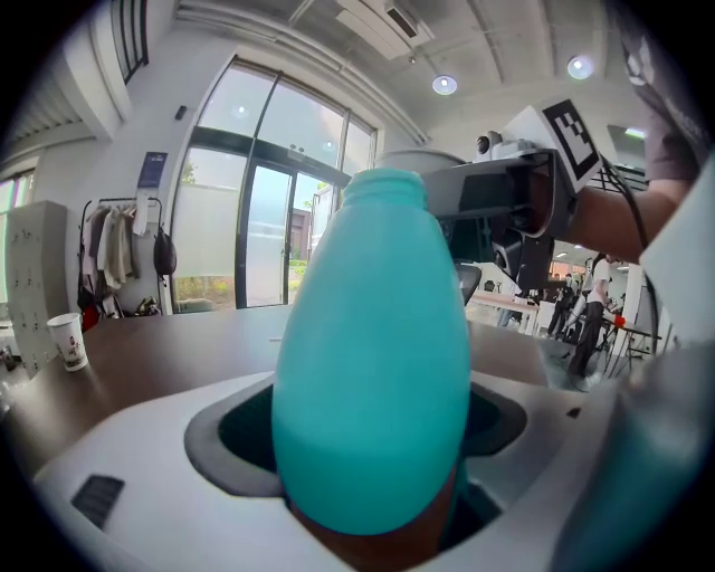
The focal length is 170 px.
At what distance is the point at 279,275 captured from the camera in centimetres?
256.4

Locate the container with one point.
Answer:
(373, 358)

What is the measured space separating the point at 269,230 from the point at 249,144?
1.361 metres

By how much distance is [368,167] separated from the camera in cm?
337.1

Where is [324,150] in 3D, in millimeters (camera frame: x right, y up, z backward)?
(-670, 2531, -2576)

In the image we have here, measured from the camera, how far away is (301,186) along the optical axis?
255.4 cm

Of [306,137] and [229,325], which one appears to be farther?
[306,137]

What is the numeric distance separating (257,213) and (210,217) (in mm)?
662

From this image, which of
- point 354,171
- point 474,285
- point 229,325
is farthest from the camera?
point 354,171

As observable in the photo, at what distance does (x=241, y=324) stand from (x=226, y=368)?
0.200 meters

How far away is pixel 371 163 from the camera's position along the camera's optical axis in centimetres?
336.9

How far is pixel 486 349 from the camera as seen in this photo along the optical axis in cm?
36.5

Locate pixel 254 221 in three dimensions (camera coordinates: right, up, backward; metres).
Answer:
(-1.556, 0.957, -2.134)

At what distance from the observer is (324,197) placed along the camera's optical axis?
2.979 metres

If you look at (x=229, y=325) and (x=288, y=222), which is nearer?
(x=229, y=325)

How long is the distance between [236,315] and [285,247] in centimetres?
233.7

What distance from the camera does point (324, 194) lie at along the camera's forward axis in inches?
117.06

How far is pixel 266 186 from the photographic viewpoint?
83.77 inches
